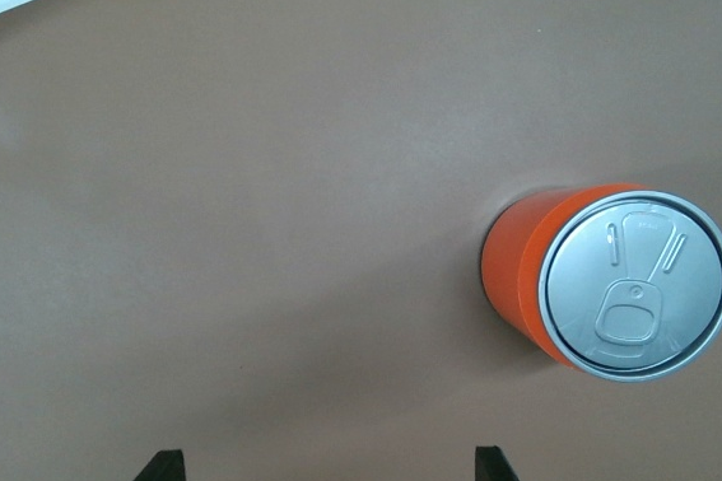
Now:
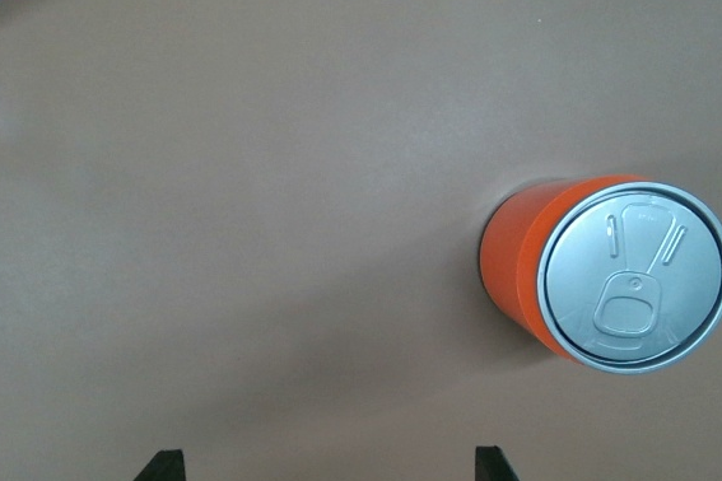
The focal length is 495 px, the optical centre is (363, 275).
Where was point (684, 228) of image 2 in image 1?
[684, 236]
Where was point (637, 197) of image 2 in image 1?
[637, 206]
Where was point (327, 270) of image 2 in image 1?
[330, 278]
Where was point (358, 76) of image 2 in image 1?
[360, 86]
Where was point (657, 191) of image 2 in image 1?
[657, 200]
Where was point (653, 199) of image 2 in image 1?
[654, 207]
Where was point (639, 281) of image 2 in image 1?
[640, 289]
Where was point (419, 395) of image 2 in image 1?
[421, 402]
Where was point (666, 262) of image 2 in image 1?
[667, 270]
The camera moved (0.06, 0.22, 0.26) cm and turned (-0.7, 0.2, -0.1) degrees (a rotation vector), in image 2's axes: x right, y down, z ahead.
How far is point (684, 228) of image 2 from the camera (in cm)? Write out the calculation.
Match in image 1: (684, 236)
Lens distortion: small
With the camera's turn undone = (684, 236) rotated by (0.7, -0.2, 0.1) degrees = (682, 231)
Parallax in y = 231 - 228 = 3 px, too small to triangulate
Depth ≈ 40.9 cm
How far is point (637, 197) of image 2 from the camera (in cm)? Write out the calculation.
Match in image 1: (637, 206)
Lens distortion: small
With the camera's turn undone = (637, 206) rotated by (0.7, -0.2, 0.1) degrees = (635, 200)
Parallax in y = 200 - 197 = 3 px, too small to triangulate
Depth ≈ 40.5 cm
